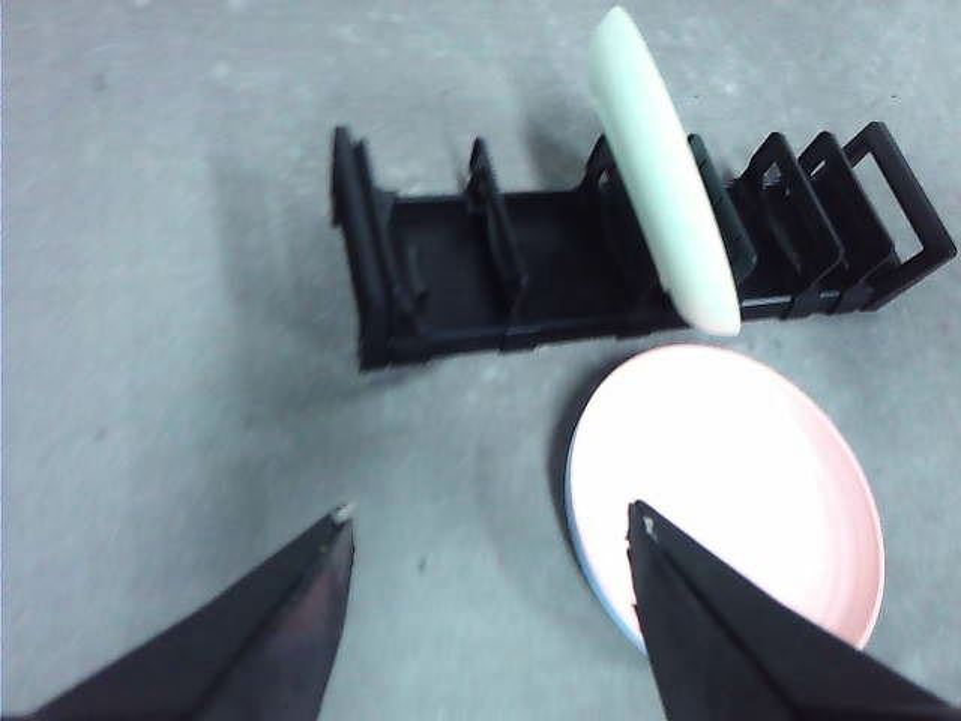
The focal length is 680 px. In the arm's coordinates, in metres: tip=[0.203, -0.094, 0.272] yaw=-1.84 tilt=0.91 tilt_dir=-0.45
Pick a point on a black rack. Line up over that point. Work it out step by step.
Black rack: at (478, 269)
Spot straight below the gripper: (381, 677)
Error right in the image ≈ 0.043 m
Error up in the image ≈ 0.246 m
Image right, in the arm's axes = (cos(yaw), sin(yaw)) = (cos(-1.84), sin(-1.84)) = (-0.266, -0.964)
Image up, in the arm's axes = (-sin(yaw), cos(yaw)) = (0.964, -0.266)
Move = error right × image right + error up × image up = 0.043 × (-0.266, -0.964) + 0.246 × (0.964, -0.266) = (0.226, -0.107) m
Target = tip + move = (0.203, -0.094) + (0.226, -0.107) = (0.429, -0.201) m
Distance to move = √(0.226² + (-0.107)²) = 0.250 m
Already lined up (within 0.02 m)? 0.250 ≥ 0.02, so no
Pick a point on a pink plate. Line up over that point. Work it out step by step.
Pink plate: at (695, 431)
Spot straight below the gripper: (381, 677)
Error right in the image ≈ 0.190 m
Error up in the image ≈ 0.148 m
Image right, in the arm's axes = (cos(yaw), sin(yaw)) = (cos(-1.84), sin(-1.84)) = (-0.266, -0.964)
Image up, in the arm's axes = (-sin(yaw), cos(yaw)) = (0.964, -0.266)
Move = error right × image right + error up × image up = 0.190 × (-0.266, -0.964) + 0.148 × (0.964, -0.266) = (0.092, -0.223) m
Target = tip + move = (0.203, -0.094) + (0.092, -0.223) = (0.295, -0.317) m
Distance to move = √(0.092² + (-0.223)²) = 0.241 m
Already lined up (within 0.02 m)? 0.241 ≥ 0.02, so no
